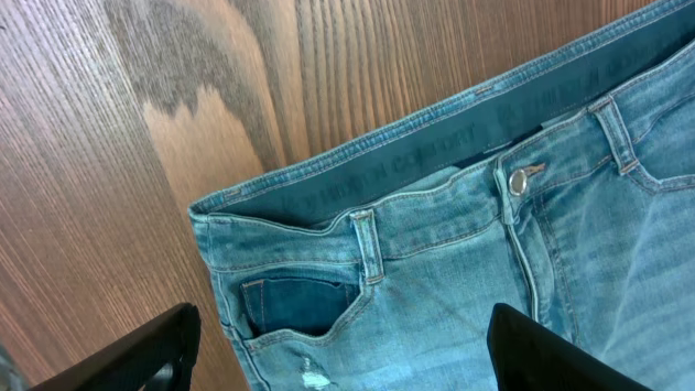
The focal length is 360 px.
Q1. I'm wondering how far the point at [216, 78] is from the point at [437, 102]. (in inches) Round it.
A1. 5 in

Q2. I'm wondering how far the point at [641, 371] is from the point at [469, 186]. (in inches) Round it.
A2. 9 in

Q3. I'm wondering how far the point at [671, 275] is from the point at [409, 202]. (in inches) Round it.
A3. 9 in

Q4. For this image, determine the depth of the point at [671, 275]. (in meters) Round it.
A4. 0.27 m

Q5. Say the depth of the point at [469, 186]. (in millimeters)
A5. 215 mm

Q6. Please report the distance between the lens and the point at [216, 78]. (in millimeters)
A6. 200 mm

